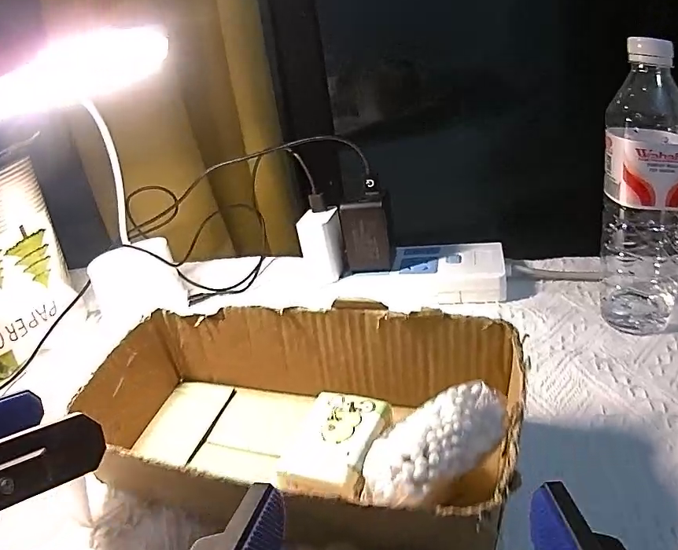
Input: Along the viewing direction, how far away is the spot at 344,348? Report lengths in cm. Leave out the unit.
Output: 30.4
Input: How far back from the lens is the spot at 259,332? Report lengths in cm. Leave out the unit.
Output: 32.4
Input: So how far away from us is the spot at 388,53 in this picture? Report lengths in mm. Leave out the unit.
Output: 740
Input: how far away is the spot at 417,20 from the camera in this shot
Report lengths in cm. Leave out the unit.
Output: 70.8
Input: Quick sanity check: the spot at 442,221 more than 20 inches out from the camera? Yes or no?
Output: yes
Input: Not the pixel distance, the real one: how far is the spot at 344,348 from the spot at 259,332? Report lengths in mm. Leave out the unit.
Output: 61
